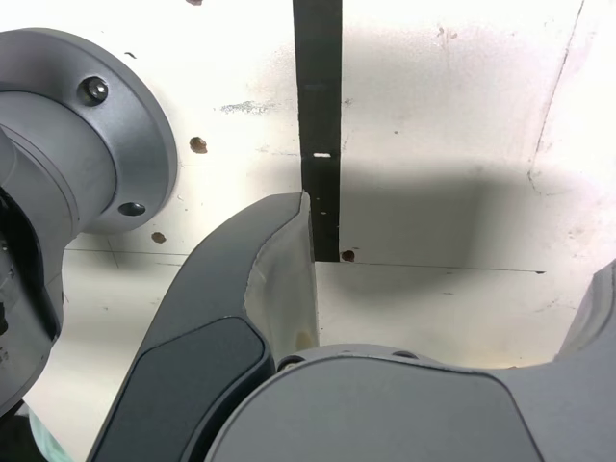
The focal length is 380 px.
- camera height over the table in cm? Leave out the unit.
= 17.5
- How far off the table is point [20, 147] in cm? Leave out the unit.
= 5.1
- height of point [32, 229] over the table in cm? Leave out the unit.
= 7.5
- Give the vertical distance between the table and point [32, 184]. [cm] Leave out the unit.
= 6.1
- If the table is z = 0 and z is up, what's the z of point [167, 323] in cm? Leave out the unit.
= 12.7
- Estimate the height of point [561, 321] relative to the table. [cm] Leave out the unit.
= 0.0
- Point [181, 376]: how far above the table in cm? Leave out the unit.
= 13.8
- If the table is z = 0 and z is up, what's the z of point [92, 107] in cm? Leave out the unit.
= 1.6
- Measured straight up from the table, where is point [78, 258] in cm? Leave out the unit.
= 0.0
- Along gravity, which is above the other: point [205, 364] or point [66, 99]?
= point [205, 364]
